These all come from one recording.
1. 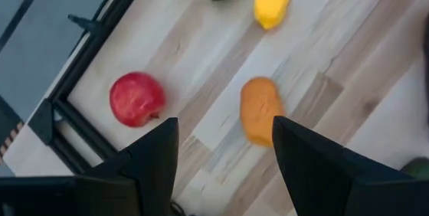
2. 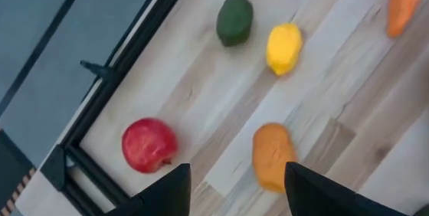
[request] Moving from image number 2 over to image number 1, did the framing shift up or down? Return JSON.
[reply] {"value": "down"}
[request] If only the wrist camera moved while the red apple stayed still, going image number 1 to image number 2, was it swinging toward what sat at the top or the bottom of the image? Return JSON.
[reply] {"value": "the top"}
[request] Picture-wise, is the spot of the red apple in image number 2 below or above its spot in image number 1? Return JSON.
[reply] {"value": "below"}
